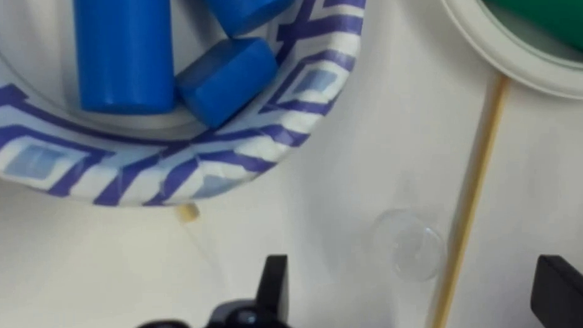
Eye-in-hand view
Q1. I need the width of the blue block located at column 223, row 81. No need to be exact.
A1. Just about 3 cm.

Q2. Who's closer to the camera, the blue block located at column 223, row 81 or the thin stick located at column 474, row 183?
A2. Should be the blue block.

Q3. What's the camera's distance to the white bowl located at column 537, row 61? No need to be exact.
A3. I'd say 18 cm.

